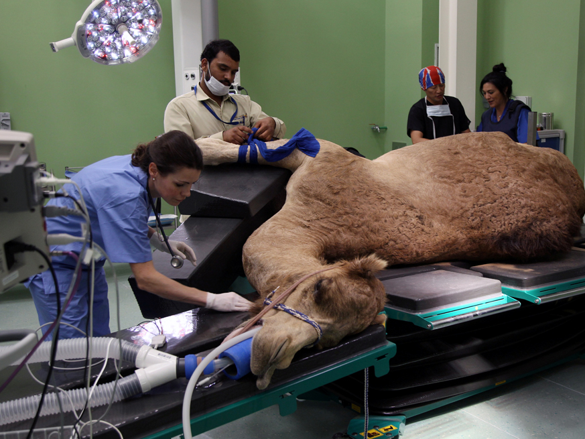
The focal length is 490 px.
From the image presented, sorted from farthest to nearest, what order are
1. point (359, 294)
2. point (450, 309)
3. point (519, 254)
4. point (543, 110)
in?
point (543, 110), point (519, 254), point (450, 309), point (359, 294)

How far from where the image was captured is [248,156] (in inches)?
90.8

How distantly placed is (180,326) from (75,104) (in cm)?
318

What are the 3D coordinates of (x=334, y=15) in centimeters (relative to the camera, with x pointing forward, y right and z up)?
(540, 47, 226)

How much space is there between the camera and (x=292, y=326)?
1.39m

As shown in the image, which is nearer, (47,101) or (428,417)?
(428,417)

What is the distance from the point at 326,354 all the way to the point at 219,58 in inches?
72.7

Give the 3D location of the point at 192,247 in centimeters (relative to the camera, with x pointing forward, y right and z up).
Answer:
(202, -42, -12)

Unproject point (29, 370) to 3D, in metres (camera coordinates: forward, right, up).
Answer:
(1.36, -0.74, -0.43)

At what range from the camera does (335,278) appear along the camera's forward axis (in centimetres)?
152

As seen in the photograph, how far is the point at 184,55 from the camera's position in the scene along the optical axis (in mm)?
4274

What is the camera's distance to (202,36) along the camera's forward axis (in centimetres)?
429

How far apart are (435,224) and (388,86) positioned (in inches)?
158

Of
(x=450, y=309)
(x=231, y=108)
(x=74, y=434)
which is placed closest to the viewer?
(x=74, y=434)

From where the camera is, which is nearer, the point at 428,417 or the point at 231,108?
the point at 428,417

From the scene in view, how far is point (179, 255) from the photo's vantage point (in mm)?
1765

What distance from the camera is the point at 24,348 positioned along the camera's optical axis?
87 cm

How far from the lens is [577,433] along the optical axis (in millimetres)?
1935

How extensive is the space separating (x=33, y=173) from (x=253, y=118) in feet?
7.21

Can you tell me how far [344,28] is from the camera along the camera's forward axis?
550 centimetres

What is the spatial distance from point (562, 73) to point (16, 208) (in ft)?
16.2

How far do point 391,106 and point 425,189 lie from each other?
377 cm
